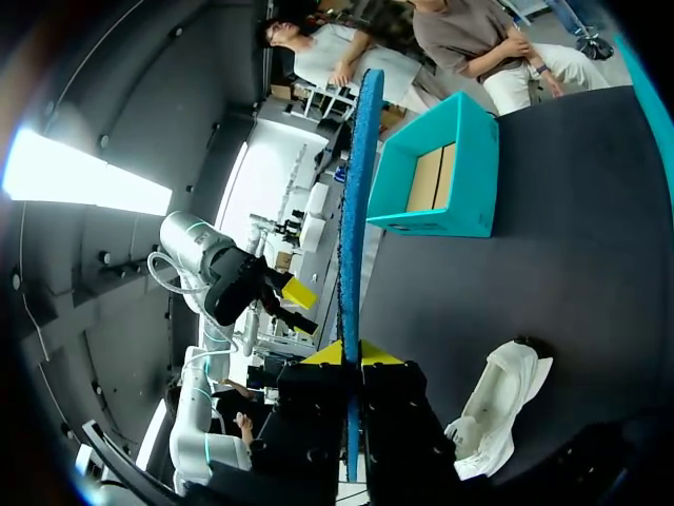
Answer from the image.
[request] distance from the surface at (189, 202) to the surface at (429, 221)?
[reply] around 5.06 m
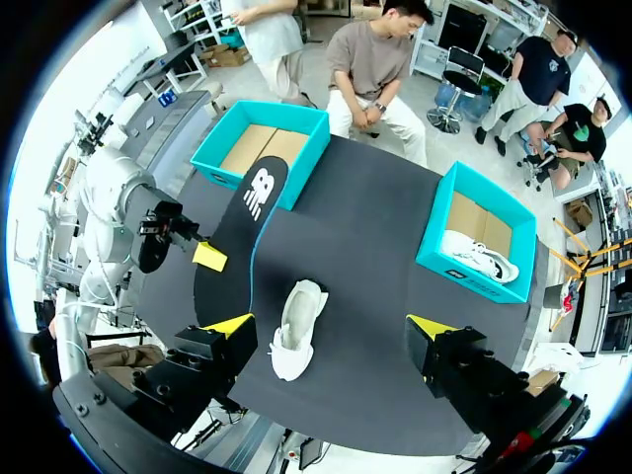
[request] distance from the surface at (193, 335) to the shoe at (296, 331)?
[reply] around 0.41 m
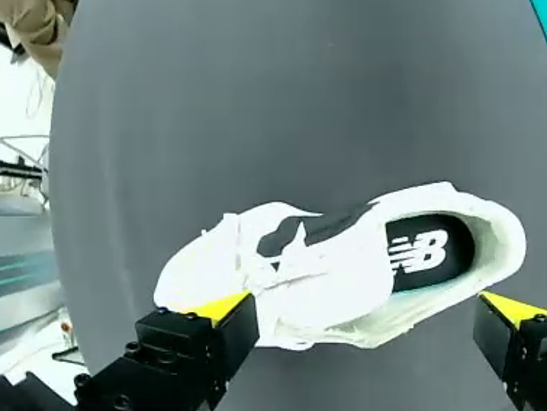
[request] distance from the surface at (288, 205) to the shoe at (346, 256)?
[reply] around 0.11 m
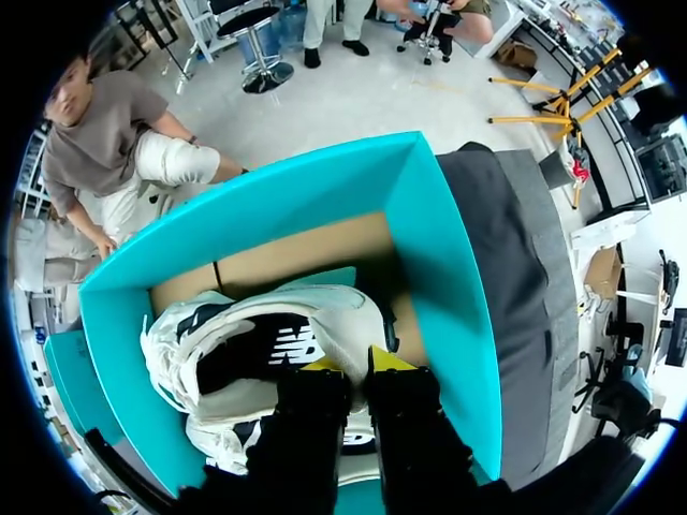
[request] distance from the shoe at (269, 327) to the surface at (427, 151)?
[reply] around 0.15 m
